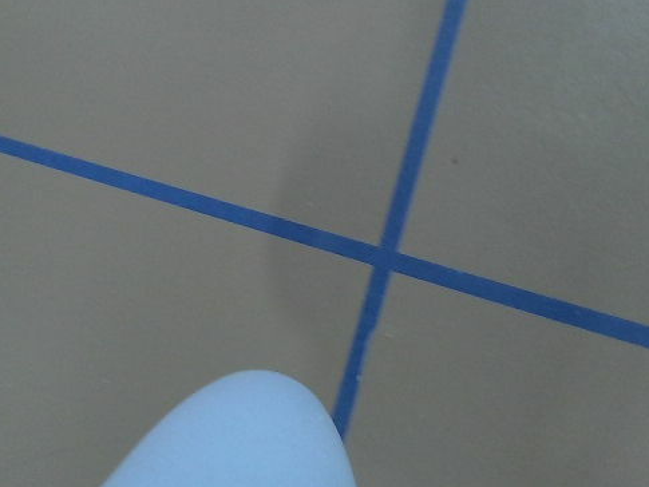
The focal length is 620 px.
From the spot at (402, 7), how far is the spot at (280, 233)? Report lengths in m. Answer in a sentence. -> The distance is about 0.132 m.
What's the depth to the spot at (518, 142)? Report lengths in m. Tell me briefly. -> Maybe 0.305 m.
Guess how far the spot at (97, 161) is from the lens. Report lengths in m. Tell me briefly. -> Roughly 0.363 m.
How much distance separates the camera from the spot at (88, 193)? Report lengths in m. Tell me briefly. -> Estimated at 0.365 m.
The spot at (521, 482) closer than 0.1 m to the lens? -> no
